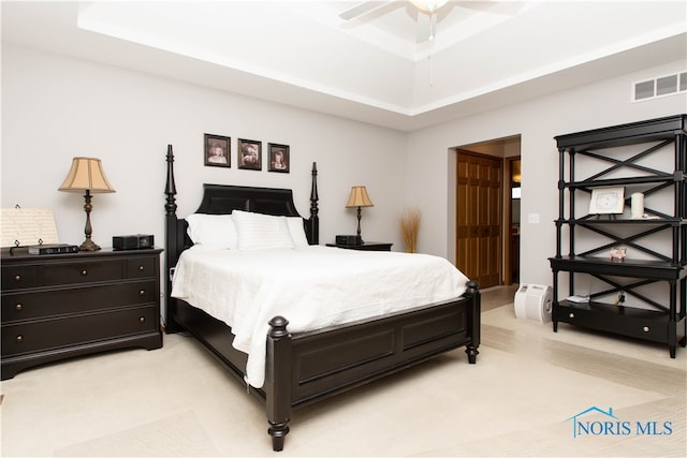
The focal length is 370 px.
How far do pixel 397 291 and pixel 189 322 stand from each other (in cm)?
191

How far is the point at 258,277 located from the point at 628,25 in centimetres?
362

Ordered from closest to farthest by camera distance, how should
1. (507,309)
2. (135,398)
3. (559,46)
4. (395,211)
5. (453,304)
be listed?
1. (135,398)
2. (453,304)
3. (559,46)
4. (507,309)
5. (395,211)

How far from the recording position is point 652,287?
3609 millimetres

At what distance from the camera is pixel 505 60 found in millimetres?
3889

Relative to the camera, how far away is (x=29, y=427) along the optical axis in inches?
79.0

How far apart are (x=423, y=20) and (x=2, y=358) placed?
3.87m

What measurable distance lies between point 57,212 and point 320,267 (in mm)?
2573

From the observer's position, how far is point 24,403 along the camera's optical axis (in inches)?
89.4

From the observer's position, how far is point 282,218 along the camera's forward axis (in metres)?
4.17

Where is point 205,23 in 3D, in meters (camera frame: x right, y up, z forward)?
(-1.18, 1.77, 3.21)

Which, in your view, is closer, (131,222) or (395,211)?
(131,222)

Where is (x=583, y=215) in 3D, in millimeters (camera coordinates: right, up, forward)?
(2589, 151, 4027)

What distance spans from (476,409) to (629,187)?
9.69 ft

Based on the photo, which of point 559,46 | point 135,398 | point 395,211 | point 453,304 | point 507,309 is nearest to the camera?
point 135,398

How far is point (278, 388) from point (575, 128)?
4.14 metres

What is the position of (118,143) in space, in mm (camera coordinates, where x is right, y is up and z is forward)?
(-2147, 820, 3562)

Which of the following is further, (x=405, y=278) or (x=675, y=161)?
(x=675, y=161)

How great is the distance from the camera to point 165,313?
3.79 meters

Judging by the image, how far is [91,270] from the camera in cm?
296

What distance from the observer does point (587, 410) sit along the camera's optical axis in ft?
7.16

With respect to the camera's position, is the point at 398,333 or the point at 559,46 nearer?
the point at 398,333

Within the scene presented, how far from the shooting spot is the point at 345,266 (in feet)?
7.95
